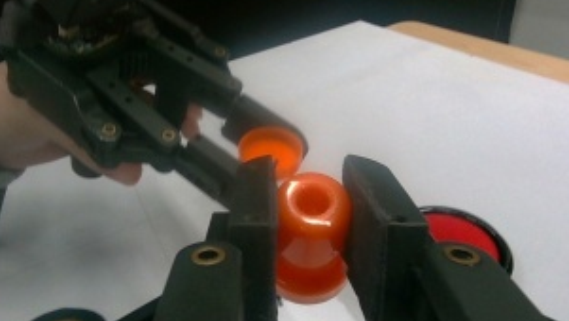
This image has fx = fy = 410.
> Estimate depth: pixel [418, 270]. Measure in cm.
6.9 centimetres or so.
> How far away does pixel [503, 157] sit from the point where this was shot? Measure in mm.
Pixel [503, 157] sits about 309 millimetres away.
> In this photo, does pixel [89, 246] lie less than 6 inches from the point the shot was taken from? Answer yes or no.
No.
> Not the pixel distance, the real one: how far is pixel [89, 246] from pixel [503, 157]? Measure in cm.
I'd say 30.5 centimetres.
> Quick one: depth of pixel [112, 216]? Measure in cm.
Maybe 30.1 centimetres.
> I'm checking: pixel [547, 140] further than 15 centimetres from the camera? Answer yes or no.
Yes.
